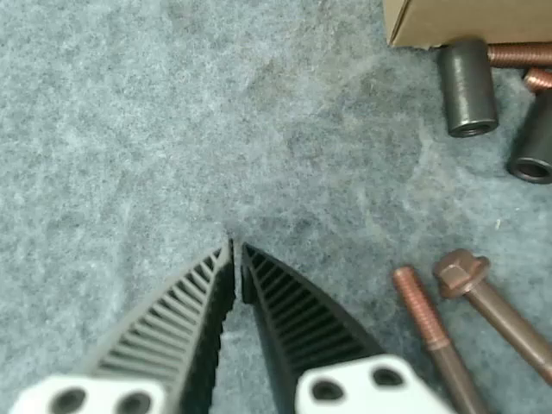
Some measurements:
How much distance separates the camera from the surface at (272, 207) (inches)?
The surface at (272, 207) sits about 5.8 inches away.
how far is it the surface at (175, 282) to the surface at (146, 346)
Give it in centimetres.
They're about 2.5 centimetres apart.
